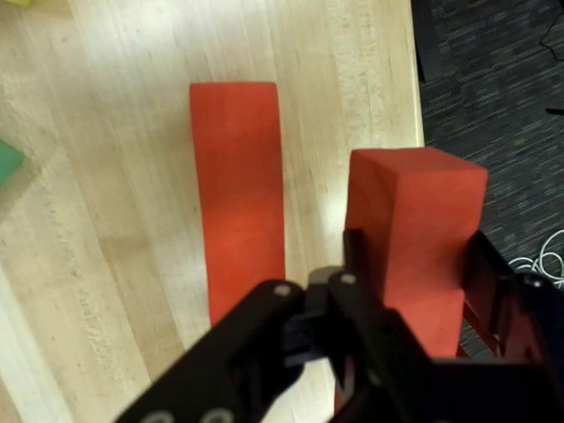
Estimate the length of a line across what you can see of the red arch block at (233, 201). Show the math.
True span ≈ 3.5 cm
Edge pixels: (200, 205), (282, 197)
Span in the image = sqrt((282 - 200)^2 + (205 - 197)^2) = 82 px
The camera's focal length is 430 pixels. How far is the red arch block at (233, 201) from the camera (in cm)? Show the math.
Distance from the camera = focal length * true span / span in the image = 430 * 3.5 / 82 = 18.4 cm
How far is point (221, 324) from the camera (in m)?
0.102
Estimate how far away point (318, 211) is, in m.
0.277
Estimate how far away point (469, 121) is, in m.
1.370
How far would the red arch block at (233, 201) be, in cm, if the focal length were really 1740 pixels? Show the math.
Distance from the camera = focal length * true span / span in the image = 1740 * 3.5 / 82 = 74.3 cm
